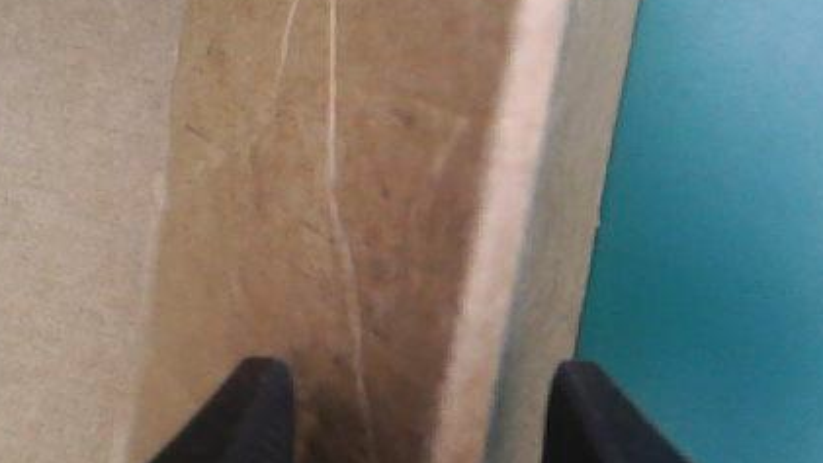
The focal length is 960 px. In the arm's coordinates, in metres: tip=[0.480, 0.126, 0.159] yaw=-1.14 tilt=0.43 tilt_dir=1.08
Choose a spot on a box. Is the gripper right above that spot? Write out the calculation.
Box: pixel (151, 108)
Spot straight below the gripper: (419, 429)
Error right in the picture ≈ -0.079 m
Error up in the picture ≈ 0.044 m
Picture right, in the arm's axes = (cos(yaw), sin(yaw)) = (cos(-1.14), sin(-1.14)) = (0.418, -0.909)
Picture up, in the arm's axes = (-sin(yaw), cos(yaw)) = (0.909, 0.418)
Move = error right × picture right + error up × picture up = -0.079 × (0.418, -0.909) + 0.044 × (0.909, 0.418) = (0.007, 0.090) m
Target = tip + move = (0.480, 0.126) + (0.007, 0.090) = (0.487, 0.216) m
Distance to move = √(0.007² + 0.090²) = 0.090 m
Lined up (within 0.02 m)? 0.090 ≥ 0.02, so no
